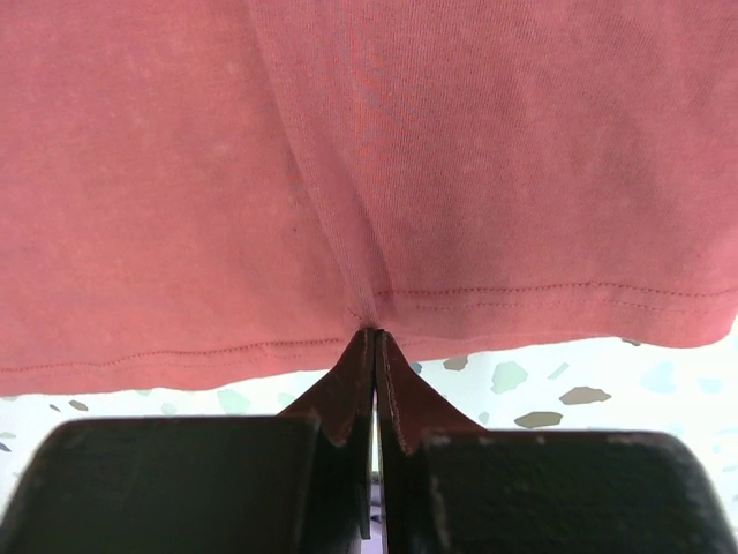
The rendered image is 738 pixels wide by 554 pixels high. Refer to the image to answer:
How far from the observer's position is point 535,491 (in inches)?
1.21

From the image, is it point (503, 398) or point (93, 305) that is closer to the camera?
point (93, 305)

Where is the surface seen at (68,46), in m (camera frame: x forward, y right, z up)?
(0.112, -0.078, 0.059)

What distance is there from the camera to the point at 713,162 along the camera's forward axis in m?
0.121

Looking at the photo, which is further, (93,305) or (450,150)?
(93,305)

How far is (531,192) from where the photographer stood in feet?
0.426

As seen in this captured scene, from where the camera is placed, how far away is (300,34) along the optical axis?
0.351 feet

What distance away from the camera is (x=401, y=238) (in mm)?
140

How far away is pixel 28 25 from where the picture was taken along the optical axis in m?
0.110

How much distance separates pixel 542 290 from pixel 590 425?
91mm

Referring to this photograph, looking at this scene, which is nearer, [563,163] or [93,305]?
[563,163]

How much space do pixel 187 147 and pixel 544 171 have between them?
101mm

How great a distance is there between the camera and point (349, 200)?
0.439 ft

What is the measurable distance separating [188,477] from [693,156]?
141 millimetres

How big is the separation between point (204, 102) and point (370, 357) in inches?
3.16

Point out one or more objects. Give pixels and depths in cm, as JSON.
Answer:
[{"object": "shirt", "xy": [369, 150], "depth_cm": 12.6}]

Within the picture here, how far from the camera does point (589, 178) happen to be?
0.127 m

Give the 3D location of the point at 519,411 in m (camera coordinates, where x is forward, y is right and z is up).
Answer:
(0.198, 0.062, -0.056)
